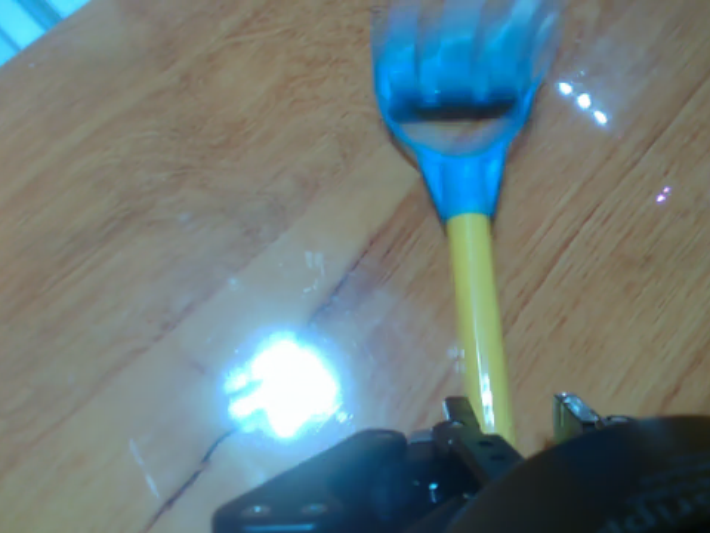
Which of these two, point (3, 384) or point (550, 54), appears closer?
point (3, 384)

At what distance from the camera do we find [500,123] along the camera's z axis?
337 mm

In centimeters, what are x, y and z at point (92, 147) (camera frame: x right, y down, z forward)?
(-12.8, -5.8, 34.0)

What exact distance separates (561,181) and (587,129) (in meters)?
0.03

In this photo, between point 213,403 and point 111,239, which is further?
point 111,239

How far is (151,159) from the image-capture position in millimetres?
337

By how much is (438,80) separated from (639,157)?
0.356ft

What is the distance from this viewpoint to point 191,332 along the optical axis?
1.025 ft

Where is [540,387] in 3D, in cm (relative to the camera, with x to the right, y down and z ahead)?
(8.5, 5.5, 30.0)

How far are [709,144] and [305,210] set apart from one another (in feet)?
0.68

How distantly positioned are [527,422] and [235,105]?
0.21 meters

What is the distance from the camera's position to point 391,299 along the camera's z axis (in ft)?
1.03

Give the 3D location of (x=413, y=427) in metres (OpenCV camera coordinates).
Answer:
(0.026, 0.072, 0.297)

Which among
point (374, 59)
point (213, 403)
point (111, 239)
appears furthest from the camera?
point (374, 59)

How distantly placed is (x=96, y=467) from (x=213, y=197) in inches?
5.16

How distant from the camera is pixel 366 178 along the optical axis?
331mm

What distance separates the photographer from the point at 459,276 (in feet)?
1.01

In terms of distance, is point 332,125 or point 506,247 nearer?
point 506,247

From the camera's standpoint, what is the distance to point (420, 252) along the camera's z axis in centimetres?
31.9

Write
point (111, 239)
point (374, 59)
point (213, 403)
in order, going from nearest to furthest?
1. point (213, 403)
2. point (111, 239)
3. point (374, 59)

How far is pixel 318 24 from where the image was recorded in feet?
1.17

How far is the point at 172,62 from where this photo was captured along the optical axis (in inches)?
13.86

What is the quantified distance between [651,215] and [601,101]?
0.07m
